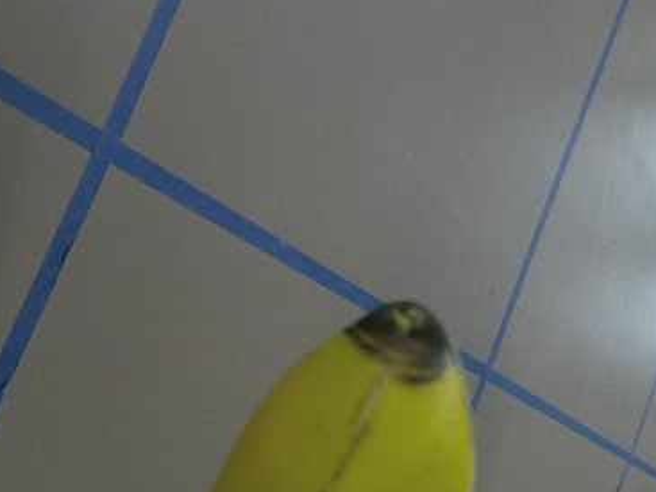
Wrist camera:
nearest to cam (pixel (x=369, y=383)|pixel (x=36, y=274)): Pixel (x=369, y=383)
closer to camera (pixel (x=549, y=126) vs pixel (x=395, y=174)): Pixel (x=395, y=174)
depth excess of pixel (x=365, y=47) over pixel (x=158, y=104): 10 cm
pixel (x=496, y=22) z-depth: 54 cm
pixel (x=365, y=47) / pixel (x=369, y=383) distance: 34 cm
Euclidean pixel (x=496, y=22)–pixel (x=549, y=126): 12 cm
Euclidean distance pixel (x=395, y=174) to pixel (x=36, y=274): 24 cm
